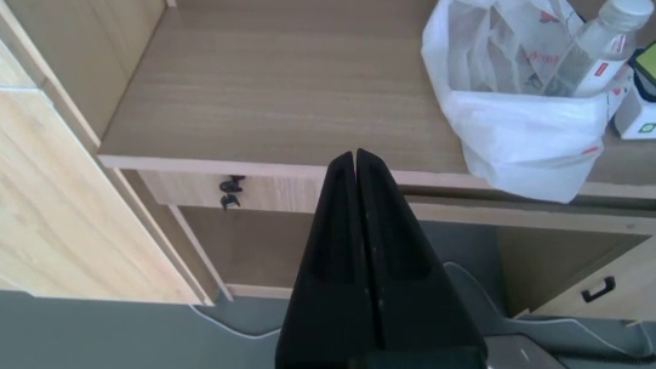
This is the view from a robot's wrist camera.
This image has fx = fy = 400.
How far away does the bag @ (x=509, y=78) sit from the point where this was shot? Around 559 mm.
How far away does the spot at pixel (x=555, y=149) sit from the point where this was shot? Around 426 mm.
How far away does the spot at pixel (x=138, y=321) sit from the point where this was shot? Around 1032 mm.
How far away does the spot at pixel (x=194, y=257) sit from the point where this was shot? Around 811 mm.
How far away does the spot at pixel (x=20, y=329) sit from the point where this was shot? Around 1008 mm.
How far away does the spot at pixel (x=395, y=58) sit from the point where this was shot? Around 584 mm.
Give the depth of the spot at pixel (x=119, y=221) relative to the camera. Around 608 mm.
